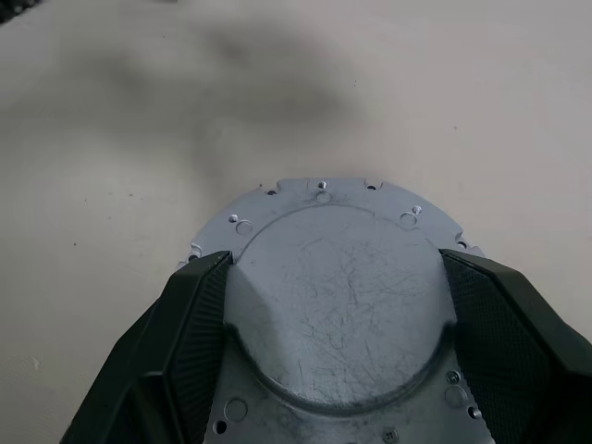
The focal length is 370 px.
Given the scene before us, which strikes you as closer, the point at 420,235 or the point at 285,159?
the point at 420,235

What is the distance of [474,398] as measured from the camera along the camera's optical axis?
77 mm

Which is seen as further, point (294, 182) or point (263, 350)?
point (294, 182)

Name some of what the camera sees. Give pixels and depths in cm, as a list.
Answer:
- lid (337, 288): 9.2 cm

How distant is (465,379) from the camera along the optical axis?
0.268 feet

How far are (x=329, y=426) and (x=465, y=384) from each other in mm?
32

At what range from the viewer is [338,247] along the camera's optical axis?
3.89 inches

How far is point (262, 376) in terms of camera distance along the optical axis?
0.263 ft

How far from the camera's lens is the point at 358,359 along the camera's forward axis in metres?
0.08

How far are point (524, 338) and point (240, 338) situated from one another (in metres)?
0.06

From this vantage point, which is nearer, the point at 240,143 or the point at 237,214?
the point at 237,214

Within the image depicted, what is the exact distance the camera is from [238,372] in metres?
0.08

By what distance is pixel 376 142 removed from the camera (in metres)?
0.17

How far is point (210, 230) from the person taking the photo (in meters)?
0.11

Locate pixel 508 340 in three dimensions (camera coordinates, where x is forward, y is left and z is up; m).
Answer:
(0.066, -0.040, -0.022)

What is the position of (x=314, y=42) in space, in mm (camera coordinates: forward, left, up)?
(211, -14, 104)

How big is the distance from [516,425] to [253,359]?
0.170 ft

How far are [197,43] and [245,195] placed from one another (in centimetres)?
13.9
